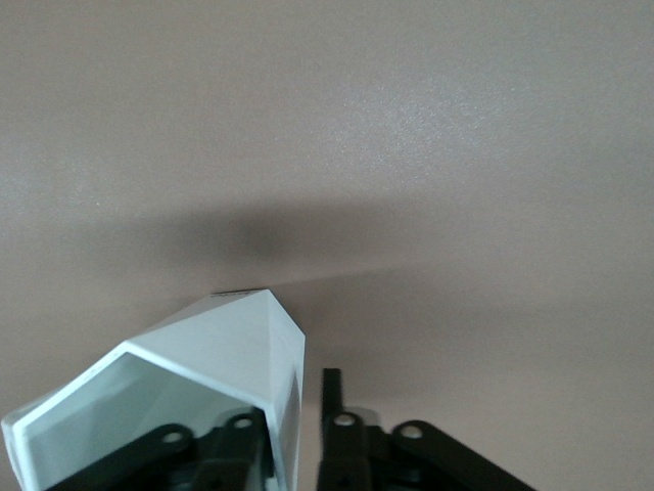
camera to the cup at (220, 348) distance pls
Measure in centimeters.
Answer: 13.0 centimeters
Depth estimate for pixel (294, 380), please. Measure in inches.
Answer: 6.3 inches
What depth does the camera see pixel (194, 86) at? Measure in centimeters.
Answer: 18.7 centimeters
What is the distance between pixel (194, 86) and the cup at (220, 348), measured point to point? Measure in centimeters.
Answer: 12.7 centimeters
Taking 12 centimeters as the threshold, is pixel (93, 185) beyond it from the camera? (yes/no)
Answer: yes
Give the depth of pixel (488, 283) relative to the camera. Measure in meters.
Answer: 0.194 meters
